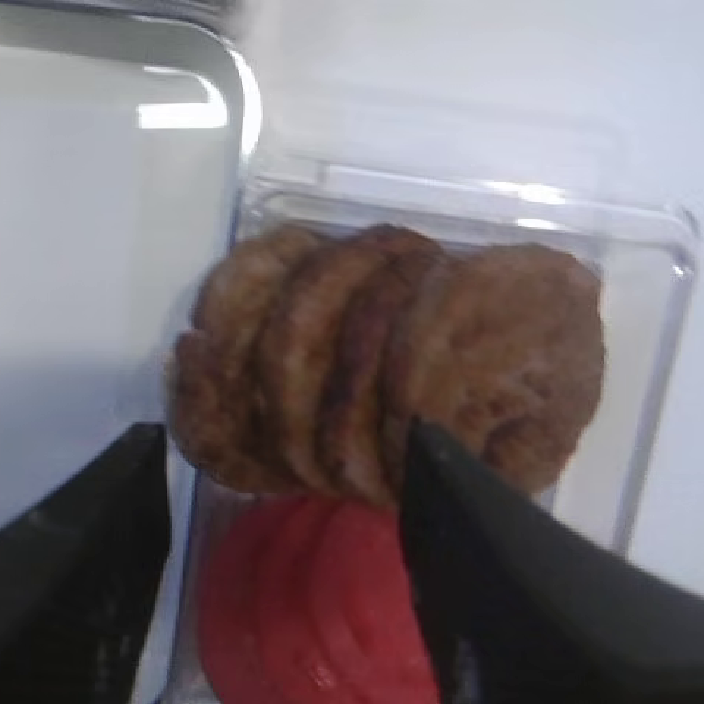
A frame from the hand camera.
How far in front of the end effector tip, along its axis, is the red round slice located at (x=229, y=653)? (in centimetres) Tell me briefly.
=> 7.3 cm in the pointing direction.
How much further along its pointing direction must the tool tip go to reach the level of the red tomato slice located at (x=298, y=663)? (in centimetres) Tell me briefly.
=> 6.5 cm ahead.
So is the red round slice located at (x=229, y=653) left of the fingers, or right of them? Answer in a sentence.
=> The answer is left.
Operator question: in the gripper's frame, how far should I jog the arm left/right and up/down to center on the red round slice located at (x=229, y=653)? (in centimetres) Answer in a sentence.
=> To line the gripper up with the red round slice located at (x=229, y=653) in its own frame, it should move 1.8 cm left and 11.4 cm down.
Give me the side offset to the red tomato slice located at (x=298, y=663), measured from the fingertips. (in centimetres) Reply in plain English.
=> 0.4 cm right to line up with the red tomato slice located at (x=298, y=663).
